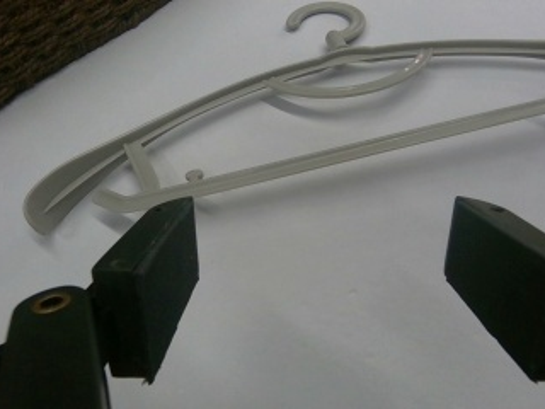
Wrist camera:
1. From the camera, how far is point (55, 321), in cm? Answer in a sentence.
From where the picture was taken, point (55, 321) is about 6.2 cm away.
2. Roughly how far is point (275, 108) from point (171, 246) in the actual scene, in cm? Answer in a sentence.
The real-world distance between point (275, 108) and point (171, 246) is approximately 19.7 cm.
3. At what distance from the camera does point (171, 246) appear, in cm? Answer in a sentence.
Point (171, 246) has a depth from the camera of 8.3 cm.
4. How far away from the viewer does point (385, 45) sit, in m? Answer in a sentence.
Point (385, 45) sits 0.287 m from the camera.
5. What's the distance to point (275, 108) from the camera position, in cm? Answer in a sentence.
Seen from the camera, point (275, 108) lies at a depth of 26.3 cm.
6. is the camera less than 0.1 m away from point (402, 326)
Nope
